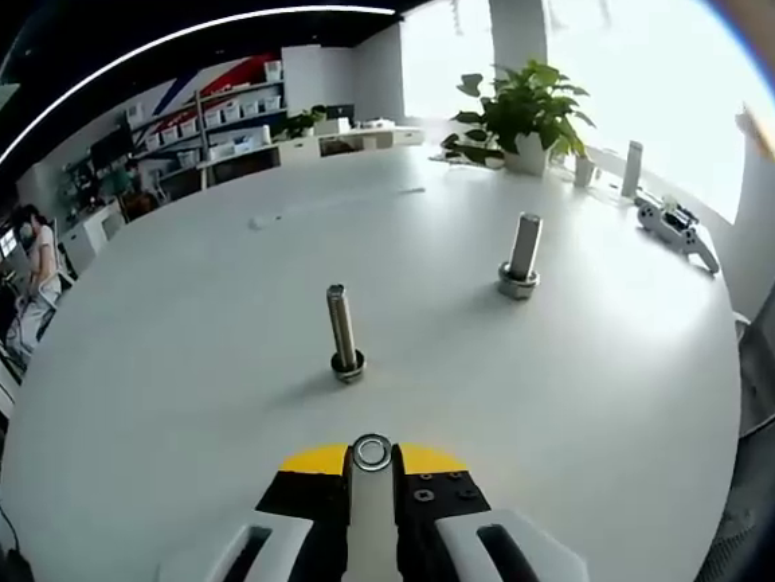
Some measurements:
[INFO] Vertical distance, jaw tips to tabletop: 19 millimetres
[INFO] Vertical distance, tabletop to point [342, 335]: 37 millimetres
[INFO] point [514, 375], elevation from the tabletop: 0 millimetres
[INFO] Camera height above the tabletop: 138 millimetres
